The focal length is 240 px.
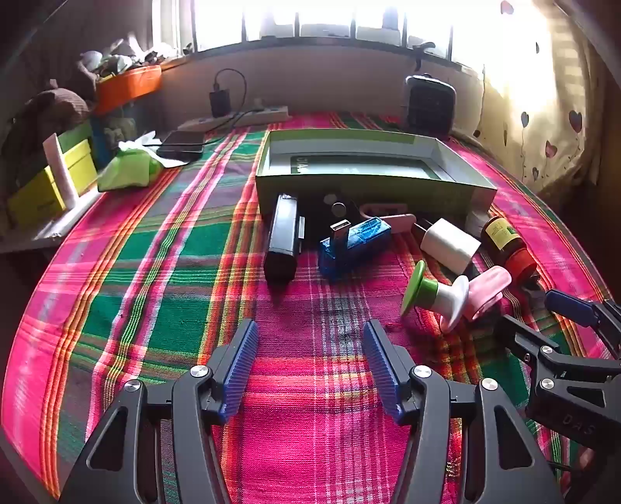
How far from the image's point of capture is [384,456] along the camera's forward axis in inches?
3.11

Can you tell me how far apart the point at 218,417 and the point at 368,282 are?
11.9cm

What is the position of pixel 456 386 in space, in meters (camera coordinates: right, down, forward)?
(0.053, 0.045, 0.066)

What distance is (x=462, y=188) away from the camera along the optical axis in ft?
0.614

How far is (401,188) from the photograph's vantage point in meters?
0.187

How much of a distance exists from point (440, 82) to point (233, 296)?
53.0cm

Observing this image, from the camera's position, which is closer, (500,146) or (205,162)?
(205,162)

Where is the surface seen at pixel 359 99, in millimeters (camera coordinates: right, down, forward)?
(132, -436, 518)

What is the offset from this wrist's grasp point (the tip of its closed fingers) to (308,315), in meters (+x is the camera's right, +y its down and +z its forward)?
(-0.001, -0.005, 0.005)

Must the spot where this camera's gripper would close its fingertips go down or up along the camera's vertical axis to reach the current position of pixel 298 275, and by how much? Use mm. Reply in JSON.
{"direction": "up", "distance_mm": 27}

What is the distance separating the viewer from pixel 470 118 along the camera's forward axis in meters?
0.483

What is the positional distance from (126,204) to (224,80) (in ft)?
1.544

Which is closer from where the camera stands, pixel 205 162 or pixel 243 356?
pixel 243 356

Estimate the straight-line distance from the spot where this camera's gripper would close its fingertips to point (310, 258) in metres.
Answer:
0.053

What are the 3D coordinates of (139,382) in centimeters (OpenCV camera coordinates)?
(-6.1, 4.2, 6.1)

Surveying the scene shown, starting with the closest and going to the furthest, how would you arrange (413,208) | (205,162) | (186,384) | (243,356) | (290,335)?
(186,384), (243,356), (290,335), (413,208), (205,162)

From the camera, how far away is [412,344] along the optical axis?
120 millimetres

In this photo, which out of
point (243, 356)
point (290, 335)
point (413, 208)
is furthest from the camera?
point (413, 208)

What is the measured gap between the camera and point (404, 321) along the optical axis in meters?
0.130

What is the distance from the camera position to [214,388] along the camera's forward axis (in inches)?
2.74

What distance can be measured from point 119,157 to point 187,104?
0.422 metres

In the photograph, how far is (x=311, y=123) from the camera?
1.436ft

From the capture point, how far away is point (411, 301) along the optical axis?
11.6 cm

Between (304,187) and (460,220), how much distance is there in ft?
0.513

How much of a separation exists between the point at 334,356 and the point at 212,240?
13.0cm

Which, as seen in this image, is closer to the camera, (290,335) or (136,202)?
(290,335)

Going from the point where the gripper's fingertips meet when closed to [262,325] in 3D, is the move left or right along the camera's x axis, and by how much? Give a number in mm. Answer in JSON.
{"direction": "left", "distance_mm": 26}
